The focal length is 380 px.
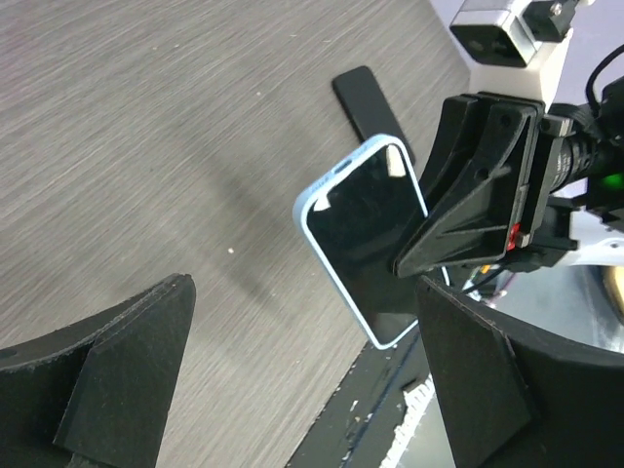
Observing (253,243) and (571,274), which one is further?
(571,274)

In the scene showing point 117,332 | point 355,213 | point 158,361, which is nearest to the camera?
point 117,332

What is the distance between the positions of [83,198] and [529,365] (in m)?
0.334

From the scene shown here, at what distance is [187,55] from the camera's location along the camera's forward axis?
0.373m

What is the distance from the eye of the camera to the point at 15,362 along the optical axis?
0.209 feet

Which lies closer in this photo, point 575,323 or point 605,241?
point 605,241

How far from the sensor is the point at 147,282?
329mm

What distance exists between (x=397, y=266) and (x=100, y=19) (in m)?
0.331

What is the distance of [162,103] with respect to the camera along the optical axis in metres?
0.353

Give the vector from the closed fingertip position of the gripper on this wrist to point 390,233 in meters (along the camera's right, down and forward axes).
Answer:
(0.051, -0.020, 0.086)

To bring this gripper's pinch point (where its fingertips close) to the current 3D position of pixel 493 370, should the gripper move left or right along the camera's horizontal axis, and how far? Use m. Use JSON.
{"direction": "right", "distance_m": 0.045}

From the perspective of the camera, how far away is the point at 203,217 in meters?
0.362

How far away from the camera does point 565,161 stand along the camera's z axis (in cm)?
25.7

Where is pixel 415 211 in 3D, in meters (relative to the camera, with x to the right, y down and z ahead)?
(0.064, -0.016, 0.238)

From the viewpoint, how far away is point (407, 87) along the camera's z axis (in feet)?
1.775

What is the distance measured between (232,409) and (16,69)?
1.102 ft

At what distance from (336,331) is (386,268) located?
0.201 m

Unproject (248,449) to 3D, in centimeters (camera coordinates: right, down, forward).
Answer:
(-6.1, 20.2, 35.8)

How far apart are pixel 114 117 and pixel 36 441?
324 millimetres

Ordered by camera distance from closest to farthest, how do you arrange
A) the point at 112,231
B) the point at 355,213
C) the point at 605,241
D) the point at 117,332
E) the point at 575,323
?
1. the point at 117,332
2. the point at 355,213
3. the point at 112,231
4. the point at 605,241
5. the point at 575,323

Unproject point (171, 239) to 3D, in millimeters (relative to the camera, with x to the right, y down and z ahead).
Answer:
(-128, 3, 344)

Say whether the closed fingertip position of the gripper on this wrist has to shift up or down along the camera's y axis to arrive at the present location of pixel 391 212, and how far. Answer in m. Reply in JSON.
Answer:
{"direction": "up", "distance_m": 0.032}

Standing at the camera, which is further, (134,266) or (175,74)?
(175,74)

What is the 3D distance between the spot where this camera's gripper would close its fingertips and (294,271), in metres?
0.260

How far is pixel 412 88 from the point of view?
547 mm

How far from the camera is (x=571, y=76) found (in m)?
0.605

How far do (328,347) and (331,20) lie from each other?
39.8cm
